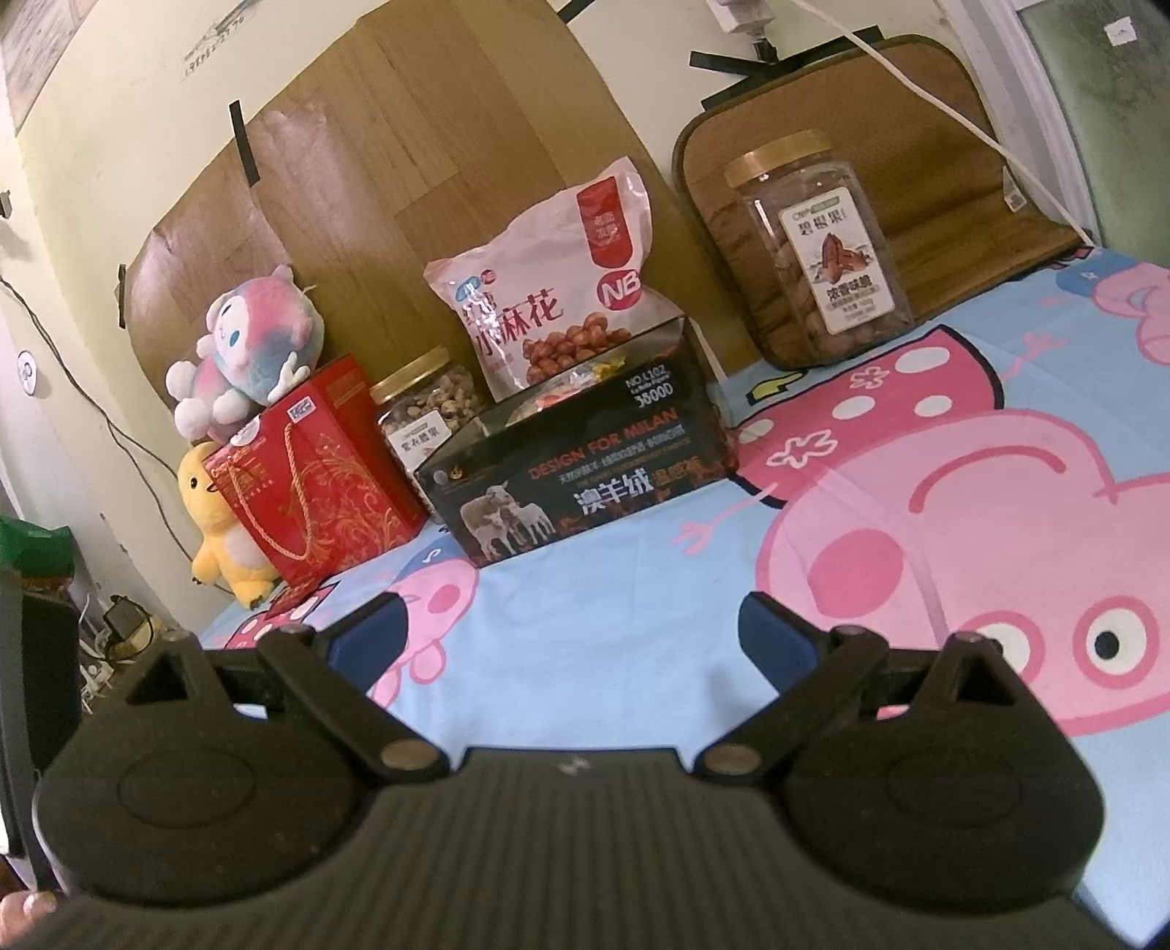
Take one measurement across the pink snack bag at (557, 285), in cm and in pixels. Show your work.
Actual span ~ 19.9 cm
Endpoints: (468, 334), (652, 234)
Span in the image = sqrt((652 - 468)**2 + (334 - 234)**2) = 209 px
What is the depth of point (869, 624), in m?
0.171
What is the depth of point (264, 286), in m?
0.508
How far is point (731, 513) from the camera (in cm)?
28.0
